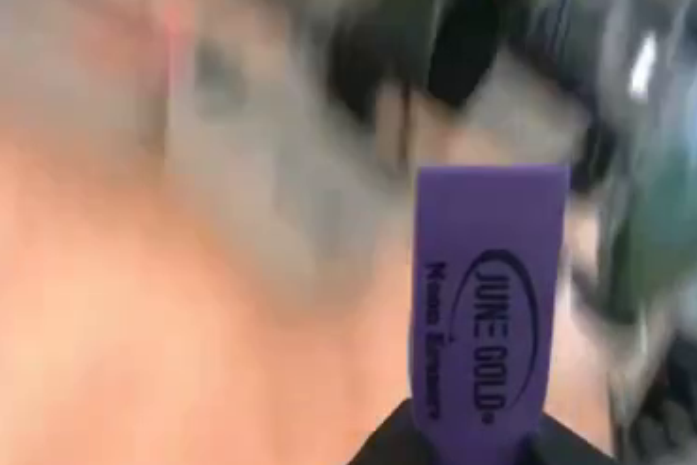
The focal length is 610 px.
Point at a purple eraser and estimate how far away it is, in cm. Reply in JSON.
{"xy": [492, 318], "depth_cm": 8.1}
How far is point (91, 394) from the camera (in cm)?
36.0
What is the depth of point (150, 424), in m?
0.37
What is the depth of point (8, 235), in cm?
39.3
